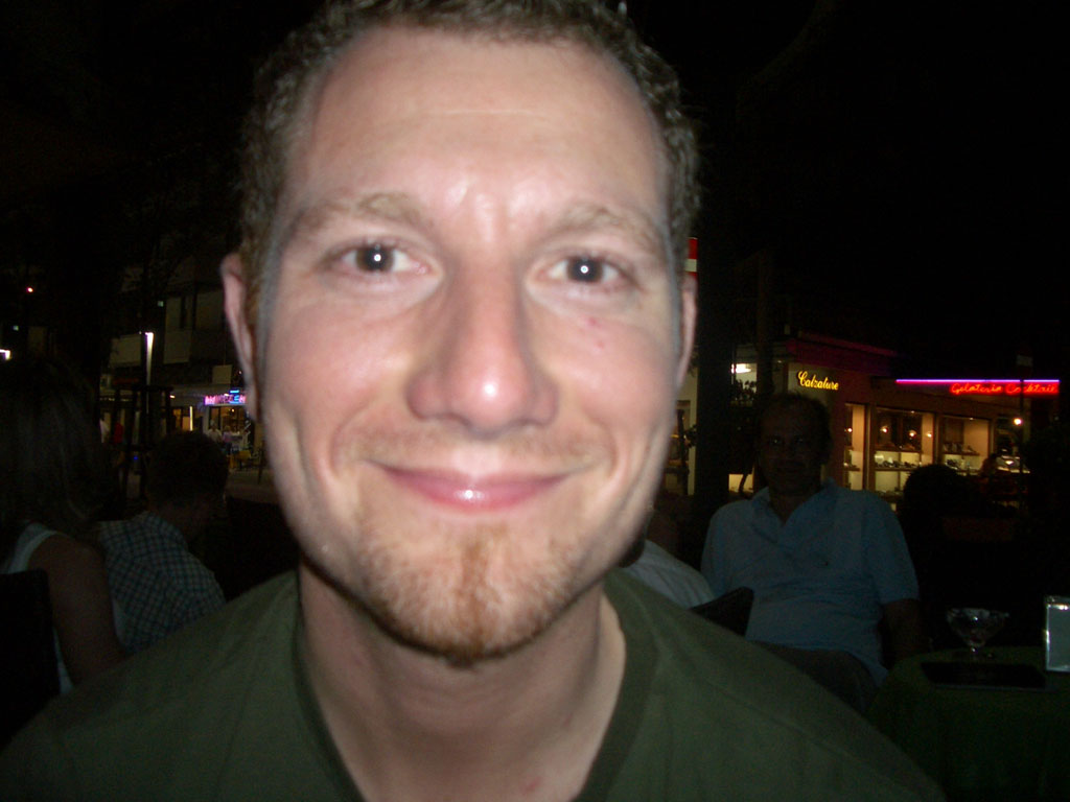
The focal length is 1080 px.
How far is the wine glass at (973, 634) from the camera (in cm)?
207.0
